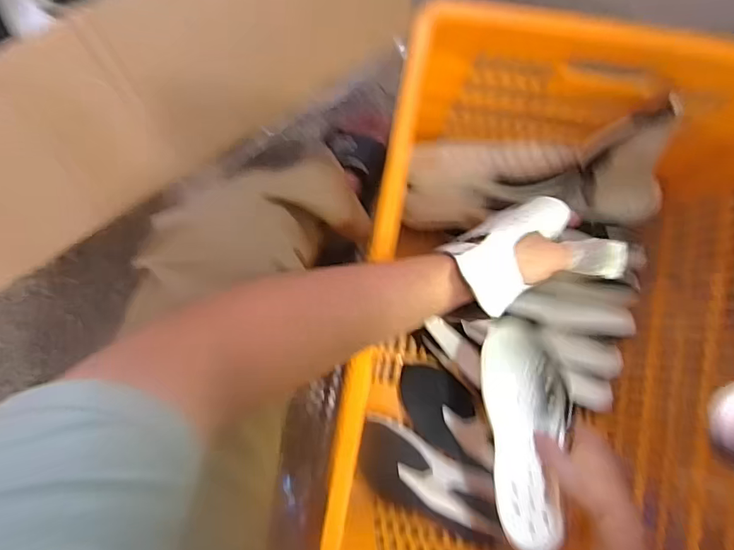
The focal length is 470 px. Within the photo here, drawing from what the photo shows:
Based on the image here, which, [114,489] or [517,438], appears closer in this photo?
[114,489]

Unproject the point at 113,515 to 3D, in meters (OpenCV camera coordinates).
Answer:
(-0.103, 0.098, 0.183)

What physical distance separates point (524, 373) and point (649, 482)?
0.899 feet

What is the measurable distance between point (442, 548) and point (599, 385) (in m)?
0.358

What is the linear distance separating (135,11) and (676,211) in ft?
2.645

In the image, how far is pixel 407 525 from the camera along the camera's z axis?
2.431 feet

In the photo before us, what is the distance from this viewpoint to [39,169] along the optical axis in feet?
1.352

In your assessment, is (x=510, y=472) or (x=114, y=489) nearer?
(x=114, y=489)

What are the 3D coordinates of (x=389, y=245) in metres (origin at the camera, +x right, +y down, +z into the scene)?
(0.021, -0.030, 0.483)

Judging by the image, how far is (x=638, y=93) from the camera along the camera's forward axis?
1.865 ft

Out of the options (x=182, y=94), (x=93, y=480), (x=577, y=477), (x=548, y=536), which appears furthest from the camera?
(x=548, y=536)

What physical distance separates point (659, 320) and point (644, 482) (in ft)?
0.807

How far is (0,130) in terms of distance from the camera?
393mm

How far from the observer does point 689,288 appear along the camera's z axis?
734 millimetres

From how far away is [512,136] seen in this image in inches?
29.94

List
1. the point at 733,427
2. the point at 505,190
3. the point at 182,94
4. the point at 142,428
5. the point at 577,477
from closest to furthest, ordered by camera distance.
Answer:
the point at 142,428 < the point at 733,427 < the point at 182,94 < the point at 577,477 < the point at 505,190

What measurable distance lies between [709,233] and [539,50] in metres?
0.376

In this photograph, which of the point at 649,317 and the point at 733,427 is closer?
the point at 733,427

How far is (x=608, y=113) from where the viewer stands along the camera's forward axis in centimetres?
63.1

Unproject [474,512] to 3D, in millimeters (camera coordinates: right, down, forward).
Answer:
(156, 353, 713)

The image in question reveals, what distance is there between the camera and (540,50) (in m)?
0.569

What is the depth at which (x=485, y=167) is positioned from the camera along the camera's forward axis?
74.6 cm

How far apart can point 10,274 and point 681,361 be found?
2.740ft
